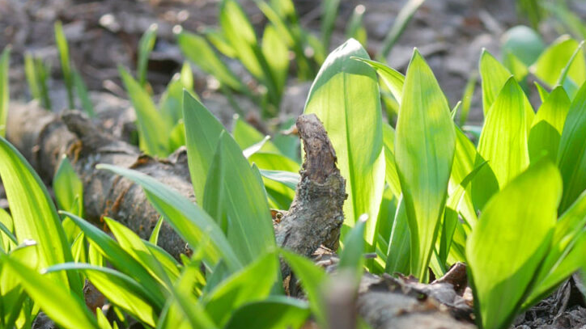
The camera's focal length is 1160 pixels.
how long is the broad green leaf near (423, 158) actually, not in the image 14.4 cm
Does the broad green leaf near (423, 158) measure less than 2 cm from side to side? no
